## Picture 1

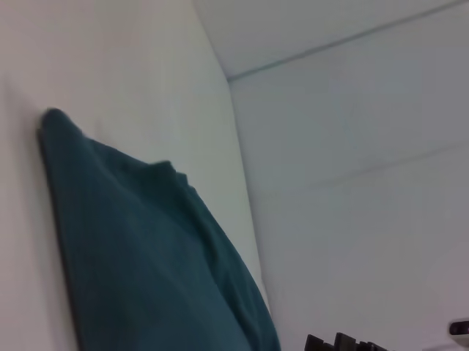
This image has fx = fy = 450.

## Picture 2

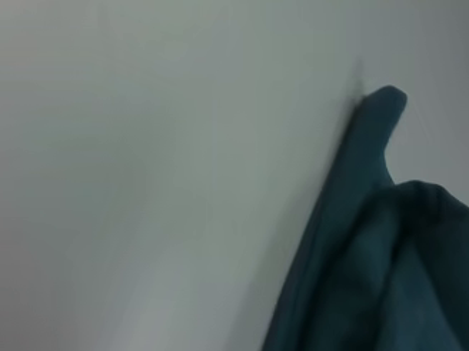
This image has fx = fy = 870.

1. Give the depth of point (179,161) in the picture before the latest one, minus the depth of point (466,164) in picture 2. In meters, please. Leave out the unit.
-0.161
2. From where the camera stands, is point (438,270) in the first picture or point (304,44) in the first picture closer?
point (438,270) in the first picture
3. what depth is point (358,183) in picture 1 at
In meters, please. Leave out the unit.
0.986
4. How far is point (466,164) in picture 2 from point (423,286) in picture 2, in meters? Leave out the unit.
0.449
